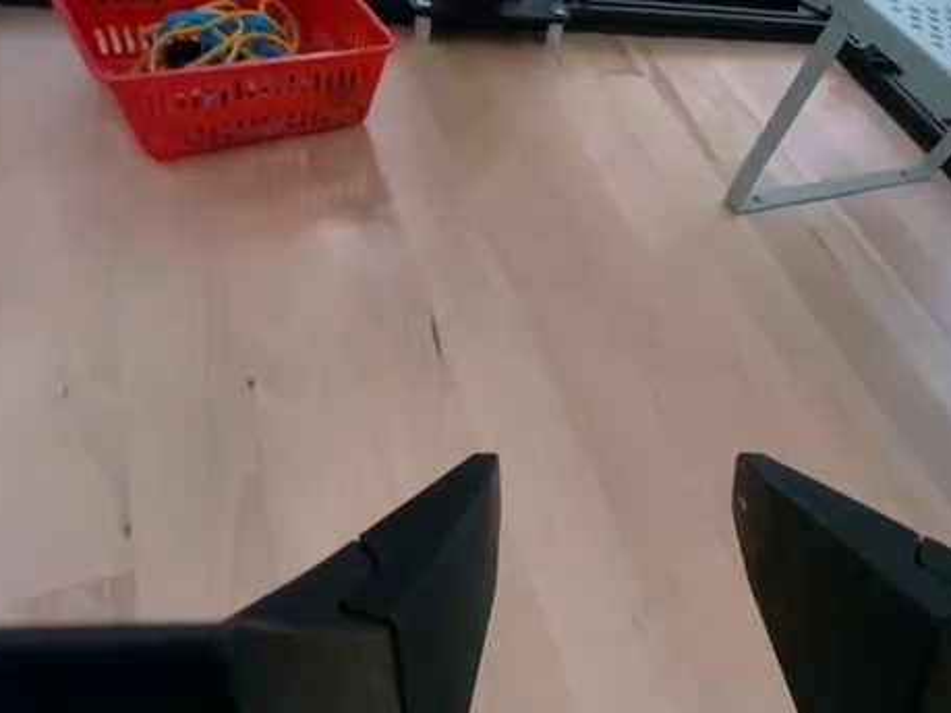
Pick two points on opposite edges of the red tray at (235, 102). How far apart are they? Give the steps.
Physical size ≈ 13.8 cm
Opposite edges: (102, 79), (378, 79)
Size in the image = 378 - 102 = 276 px
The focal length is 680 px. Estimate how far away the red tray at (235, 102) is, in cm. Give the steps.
Distance from the camera = focal length × physical size / size in the image = 680 × 13.8 / 276 = 34.0 cm
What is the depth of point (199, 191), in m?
0.356
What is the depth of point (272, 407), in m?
0.295
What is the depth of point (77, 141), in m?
0.355
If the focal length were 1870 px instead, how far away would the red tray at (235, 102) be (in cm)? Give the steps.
Distance from the camera = focal length × physical size / size in the image = 1870 × 13.8 / 276 = 93.5 cm
